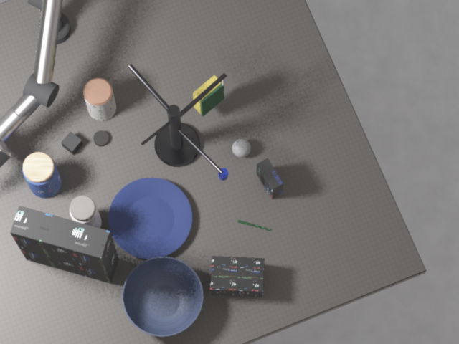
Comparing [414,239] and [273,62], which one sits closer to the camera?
[273,62]

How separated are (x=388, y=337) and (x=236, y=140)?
0.954 metres

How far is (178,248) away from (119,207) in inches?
6.46

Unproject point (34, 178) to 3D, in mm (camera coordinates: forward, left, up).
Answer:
(3306, 428, -15)

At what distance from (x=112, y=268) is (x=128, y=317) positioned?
4.59 inches

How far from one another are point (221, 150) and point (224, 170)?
154 mm

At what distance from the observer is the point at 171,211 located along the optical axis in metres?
3.426

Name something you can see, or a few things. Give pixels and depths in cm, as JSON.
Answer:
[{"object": "jar", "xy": [84, 211], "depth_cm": 328.3}]

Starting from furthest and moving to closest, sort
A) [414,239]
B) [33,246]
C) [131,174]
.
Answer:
[414,239], [131,174], [33,246]

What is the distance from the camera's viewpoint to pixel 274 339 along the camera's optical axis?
412.0 cm

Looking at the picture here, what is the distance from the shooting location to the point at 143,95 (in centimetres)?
350.5

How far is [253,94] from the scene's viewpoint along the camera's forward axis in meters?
3.506

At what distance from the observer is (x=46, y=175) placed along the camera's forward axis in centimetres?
330.8

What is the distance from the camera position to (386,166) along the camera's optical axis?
425.2cm

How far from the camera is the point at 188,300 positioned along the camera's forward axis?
3.364 metres

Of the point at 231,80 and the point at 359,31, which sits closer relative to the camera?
the point at 231,80

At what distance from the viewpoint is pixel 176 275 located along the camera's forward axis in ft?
11.064

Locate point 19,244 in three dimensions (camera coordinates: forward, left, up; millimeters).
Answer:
(3243, 451, -156)
